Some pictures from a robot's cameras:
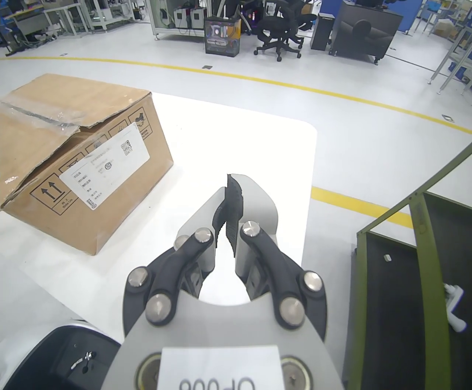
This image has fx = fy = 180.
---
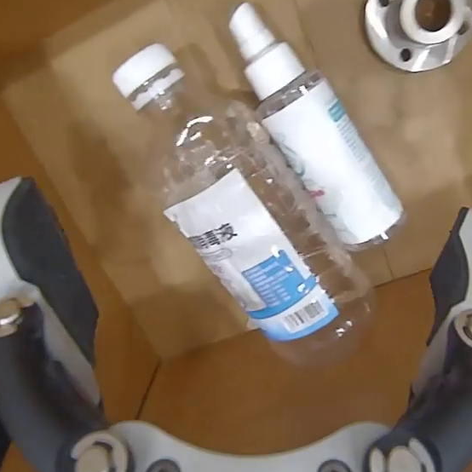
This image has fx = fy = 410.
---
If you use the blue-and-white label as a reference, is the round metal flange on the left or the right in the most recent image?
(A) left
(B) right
B
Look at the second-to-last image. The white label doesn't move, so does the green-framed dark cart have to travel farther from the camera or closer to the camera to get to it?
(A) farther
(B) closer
B
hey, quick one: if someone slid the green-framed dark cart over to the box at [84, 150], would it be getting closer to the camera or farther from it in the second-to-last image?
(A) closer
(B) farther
A
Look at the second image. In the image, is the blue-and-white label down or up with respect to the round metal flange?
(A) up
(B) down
B
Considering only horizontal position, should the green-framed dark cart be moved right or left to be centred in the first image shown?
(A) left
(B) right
A
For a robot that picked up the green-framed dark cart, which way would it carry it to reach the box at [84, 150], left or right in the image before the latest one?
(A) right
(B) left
B
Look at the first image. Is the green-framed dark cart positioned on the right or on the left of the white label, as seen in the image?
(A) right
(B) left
A
